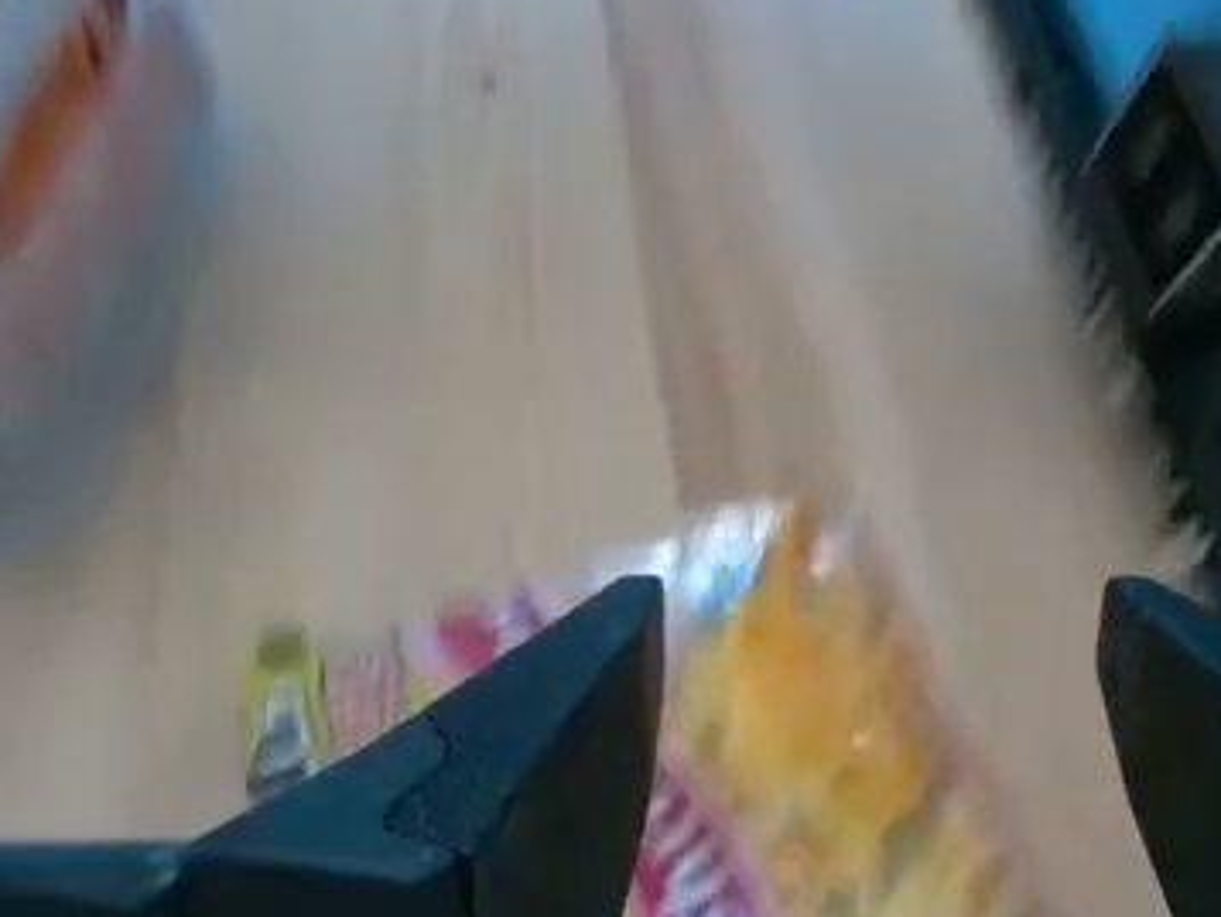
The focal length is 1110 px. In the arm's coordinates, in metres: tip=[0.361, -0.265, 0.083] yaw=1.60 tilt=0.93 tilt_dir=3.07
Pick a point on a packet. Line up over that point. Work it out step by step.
Packet: pixel (829, 905)
Where the gripper would land: (774, 815)
Gap right in the picture: about 0.010 m
Gap up in the picture: about -0.013 m
Picture right, in the arm's axes = (cos(yaw), sin(yaw)) = (cos(1.60), sin(1.60)) = (-0.029, 1.000)
Picture up, in the arm's axes = (-sin(yaw), cos(yaw)) = (-1.000, -0.029)
Move = gap right * picture right + gap up * picture up = 0.010 * (-0.029, 1.000) + (-0.013) * (-1.000, -0.029) = (0.013, 0.010) m
New position = tip + move = (0.361, -0.265) + (0.013, 0.010) = (0.374, -0.255) m
Distance to move = sqrt(0.013^2 + 0.010^2) = 0.016 m
Already lined up (within 0.02 m)? 0.016 < 0.02, so yes
